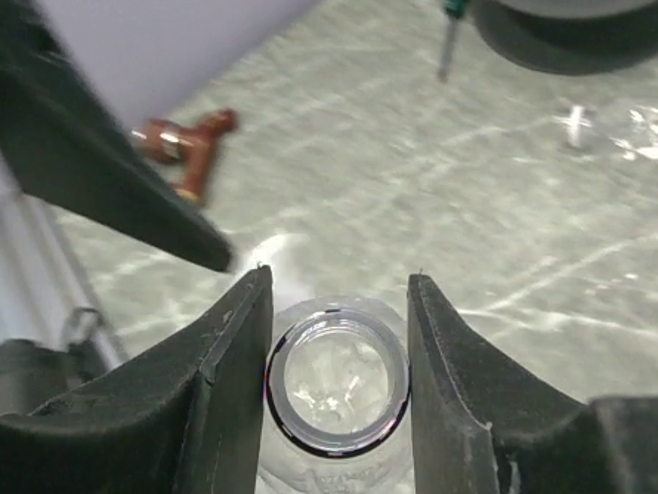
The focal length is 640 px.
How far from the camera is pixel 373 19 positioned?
60.7 cm

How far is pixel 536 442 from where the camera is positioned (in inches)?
1.62

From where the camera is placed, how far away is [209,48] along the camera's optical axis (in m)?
0.626

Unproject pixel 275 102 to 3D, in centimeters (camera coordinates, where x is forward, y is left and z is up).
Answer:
(59.4, 4.9, 13.4)

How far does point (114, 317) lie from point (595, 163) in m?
0.400

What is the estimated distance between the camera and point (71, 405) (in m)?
0.077

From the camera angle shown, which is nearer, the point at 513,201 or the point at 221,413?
the point at 221,413

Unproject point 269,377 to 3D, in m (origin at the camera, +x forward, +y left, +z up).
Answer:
(0.127, 0.011, -0.025)

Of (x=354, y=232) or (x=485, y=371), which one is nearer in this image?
(x=485, y=371)

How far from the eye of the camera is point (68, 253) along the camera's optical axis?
1.906ft

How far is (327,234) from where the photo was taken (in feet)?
1.683

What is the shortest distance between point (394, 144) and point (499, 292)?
0.521 ft

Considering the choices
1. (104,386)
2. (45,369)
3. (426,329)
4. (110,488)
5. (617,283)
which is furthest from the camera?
(617,283)

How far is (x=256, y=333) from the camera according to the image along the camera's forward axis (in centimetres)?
12.1

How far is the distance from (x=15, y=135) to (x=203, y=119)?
0.423m

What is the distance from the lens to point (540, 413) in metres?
0.072

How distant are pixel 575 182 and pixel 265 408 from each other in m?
0.401
